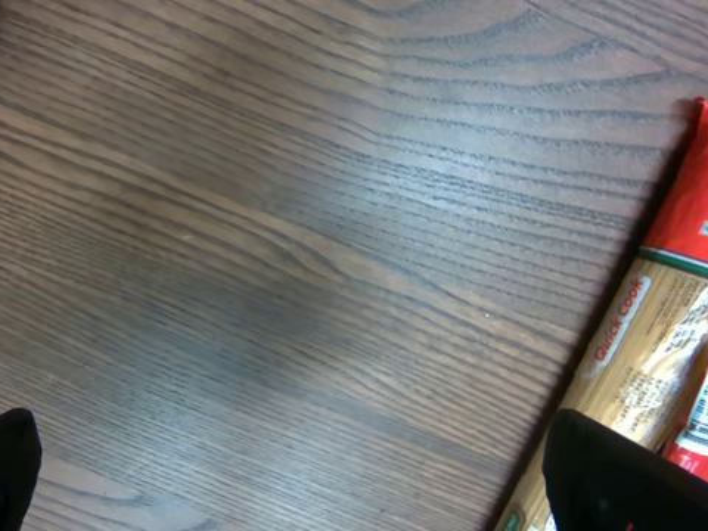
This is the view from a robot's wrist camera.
Input: Test item: indicate whether the pasta package at pixel (688,280) is located left or right of the gripper. Format: JSON
Output: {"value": "right"}
Input: How far must the jaws travel forward to reach the level of the pasta package at pixel (688,280) (cm)? Roughly is fine. Format: JSON
Output: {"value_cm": 10}
